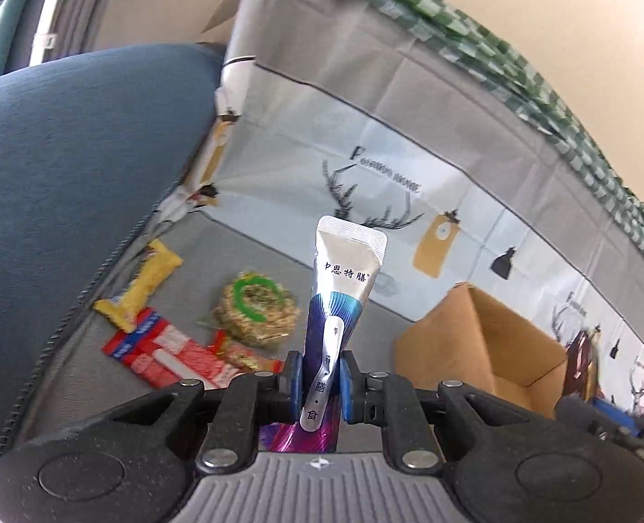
distance between point (x=316, y=387) and the silver sachet at pixel (x=341, y=310) (inches):
1.3
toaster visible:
nope
z offset point (x=531, y=352) from point (x=191, y=134) (inches):
2.7
